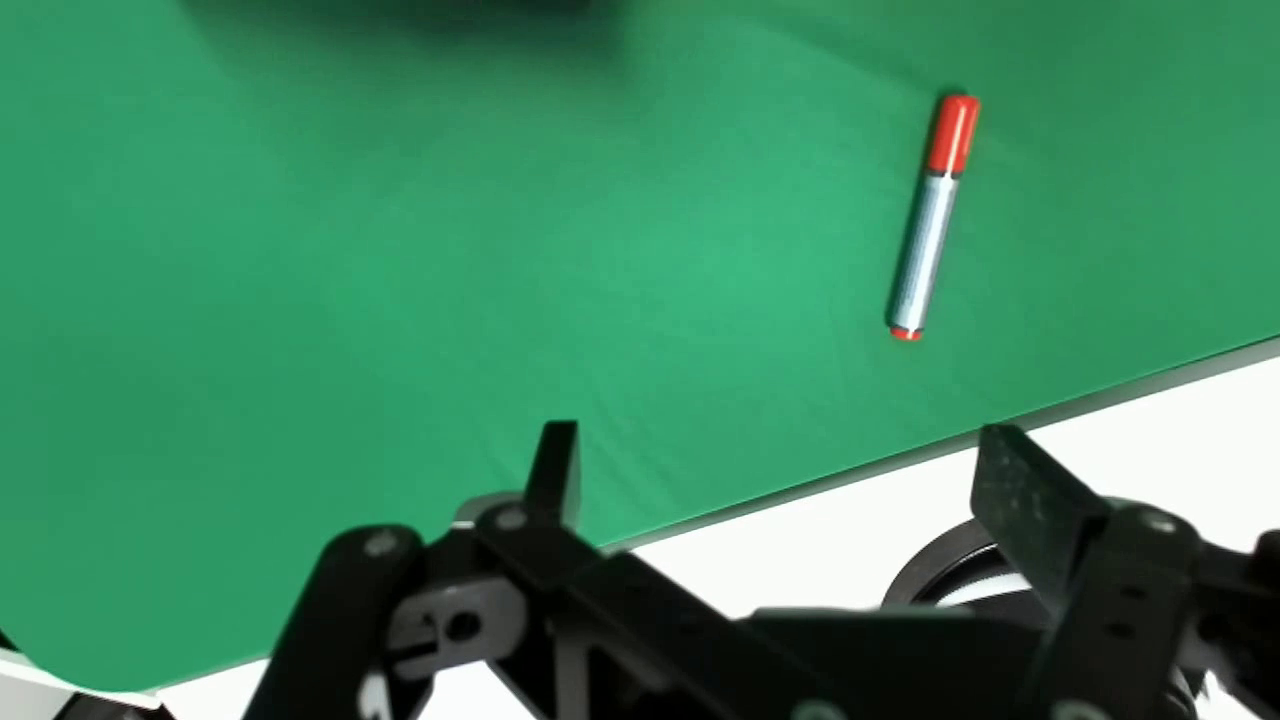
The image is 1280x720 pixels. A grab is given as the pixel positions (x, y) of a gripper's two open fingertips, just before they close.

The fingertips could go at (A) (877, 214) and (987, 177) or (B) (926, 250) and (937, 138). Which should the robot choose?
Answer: A

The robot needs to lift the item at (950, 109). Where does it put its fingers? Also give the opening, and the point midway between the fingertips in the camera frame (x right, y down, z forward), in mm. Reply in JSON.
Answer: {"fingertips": [[891, 219], [958, 224]], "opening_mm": 38, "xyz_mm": [152, -77, 397]}

